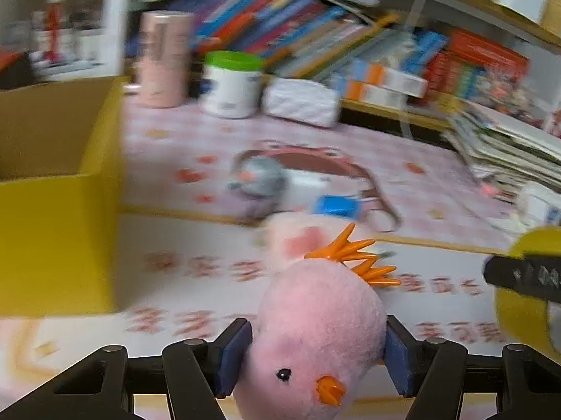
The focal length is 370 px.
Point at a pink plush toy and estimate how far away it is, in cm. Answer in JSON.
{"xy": [320, 326], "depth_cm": 12.1}
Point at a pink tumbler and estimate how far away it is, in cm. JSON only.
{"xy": [165, 29], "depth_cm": 48.4}
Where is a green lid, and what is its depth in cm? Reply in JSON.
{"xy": [234, 60], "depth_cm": 56.1}
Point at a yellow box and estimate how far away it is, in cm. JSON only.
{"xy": [21, 170], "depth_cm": 32.9}
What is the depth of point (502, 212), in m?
0.557
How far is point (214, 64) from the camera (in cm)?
53.5
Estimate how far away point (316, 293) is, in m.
0.128
